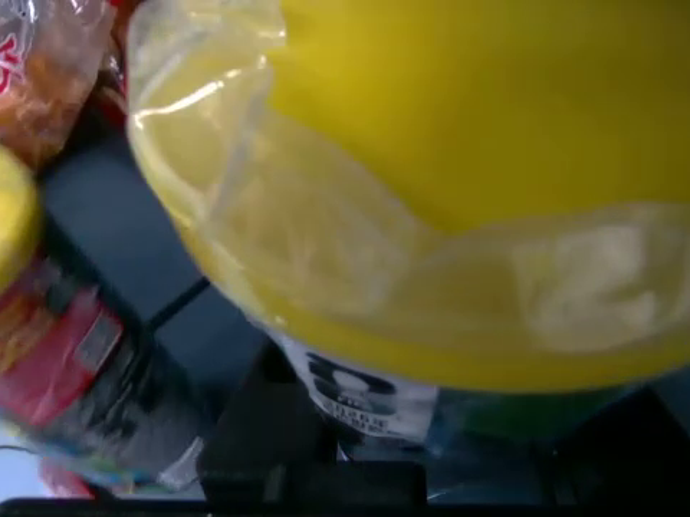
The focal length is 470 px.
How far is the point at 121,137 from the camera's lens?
1.473ft

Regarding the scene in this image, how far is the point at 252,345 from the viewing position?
320mm

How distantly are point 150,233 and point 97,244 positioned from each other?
39mm

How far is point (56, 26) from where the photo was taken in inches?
13.93

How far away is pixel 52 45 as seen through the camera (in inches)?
14.04

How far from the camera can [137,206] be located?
0.40 m

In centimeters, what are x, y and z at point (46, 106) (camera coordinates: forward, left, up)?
(37.8, 22.6, 11.6)

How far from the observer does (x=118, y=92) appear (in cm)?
40.7

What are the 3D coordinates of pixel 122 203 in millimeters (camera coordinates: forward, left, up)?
(402, 181, 45)

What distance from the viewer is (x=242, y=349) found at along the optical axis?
0.32 meters

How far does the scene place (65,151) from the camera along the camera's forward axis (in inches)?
17.30

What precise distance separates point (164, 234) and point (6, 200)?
27.4 centimetres

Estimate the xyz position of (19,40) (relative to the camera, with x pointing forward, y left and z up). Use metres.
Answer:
(0.355, 0.230, 0.155)

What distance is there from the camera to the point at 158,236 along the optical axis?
14.95 inches
